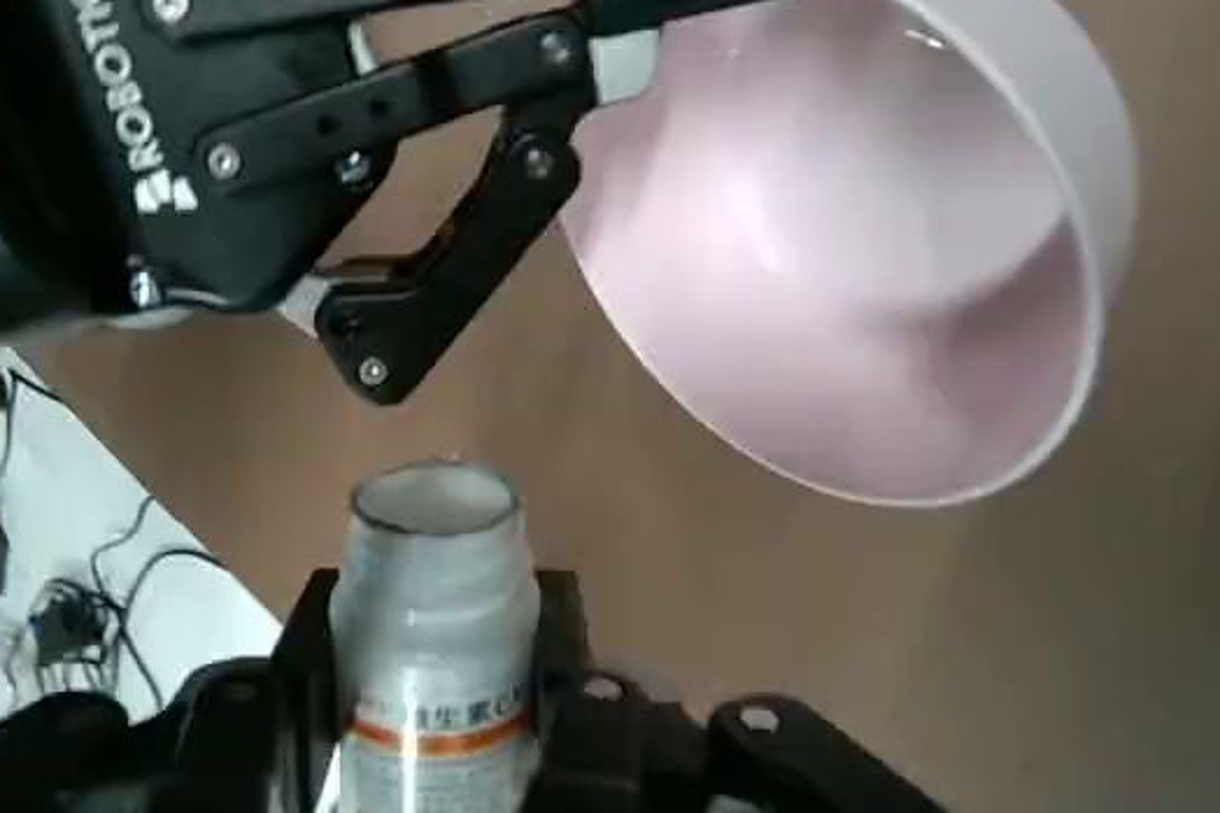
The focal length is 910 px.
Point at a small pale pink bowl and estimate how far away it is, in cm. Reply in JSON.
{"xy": [862, 217], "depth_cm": 20.5}
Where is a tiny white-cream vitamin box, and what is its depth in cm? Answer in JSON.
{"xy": [431, 623], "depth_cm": 12.5}
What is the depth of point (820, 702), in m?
0.365
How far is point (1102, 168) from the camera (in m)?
0.126
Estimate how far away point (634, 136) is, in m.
0.207
